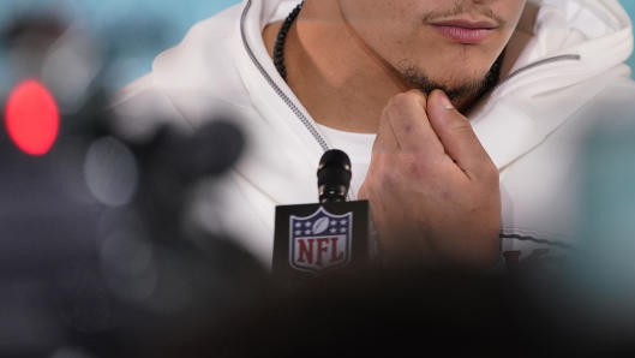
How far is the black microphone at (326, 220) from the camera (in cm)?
583.4
